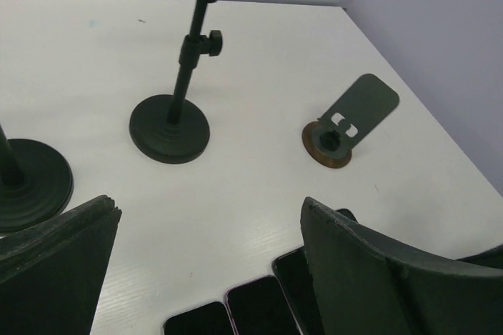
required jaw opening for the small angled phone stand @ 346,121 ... 6.5 centimetres
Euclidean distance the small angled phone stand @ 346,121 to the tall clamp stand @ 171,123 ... 25.7 centimetres
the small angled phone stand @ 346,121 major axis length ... 14.7 centimetres
